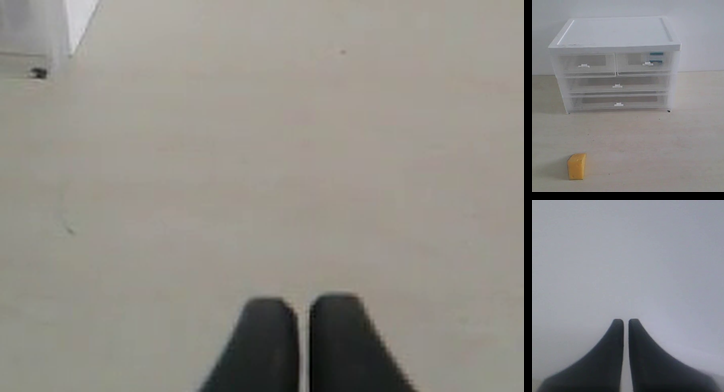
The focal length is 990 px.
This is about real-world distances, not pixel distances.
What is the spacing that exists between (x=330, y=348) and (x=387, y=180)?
1.034 feet

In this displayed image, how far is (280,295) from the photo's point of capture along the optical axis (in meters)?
0.364

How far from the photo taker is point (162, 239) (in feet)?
1.279

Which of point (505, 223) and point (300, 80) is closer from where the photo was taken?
point (505, 223)

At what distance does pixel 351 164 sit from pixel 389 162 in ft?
0.055

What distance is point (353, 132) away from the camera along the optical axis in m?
0.441

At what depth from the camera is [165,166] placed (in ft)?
1.392

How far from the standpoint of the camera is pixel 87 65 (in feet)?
1.590

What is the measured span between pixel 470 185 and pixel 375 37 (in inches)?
4.77

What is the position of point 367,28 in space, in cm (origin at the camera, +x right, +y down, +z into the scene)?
(5.4, -8.6, 50.9)

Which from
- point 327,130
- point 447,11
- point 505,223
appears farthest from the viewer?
point 447,11

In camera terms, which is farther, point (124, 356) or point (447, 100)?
point (447, 100)

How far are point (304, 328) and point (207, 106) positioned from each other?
356mm

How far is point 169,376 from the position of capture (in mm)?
340

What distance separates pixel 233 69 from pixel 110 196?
105 millimetres

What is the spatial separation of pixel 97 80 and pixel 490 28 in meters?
0.202

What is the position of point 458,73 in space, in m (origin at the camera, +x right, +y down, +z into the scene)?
(0.095, -0.059, 0.477)

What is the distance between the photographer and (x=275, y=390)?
94mm

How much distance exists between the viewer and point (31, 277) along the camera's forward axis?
1.234 ft

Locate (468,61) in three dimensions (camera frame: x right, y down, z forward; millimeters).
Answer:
(102, -66, 484)

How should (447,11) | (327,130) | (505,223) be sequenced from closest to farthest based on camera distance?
(505,223) < (327,130) < (447,11)

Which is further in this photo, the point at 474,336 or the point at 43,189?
the point at 43,189

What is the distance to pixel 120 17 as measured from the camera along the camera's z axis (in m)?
0.520
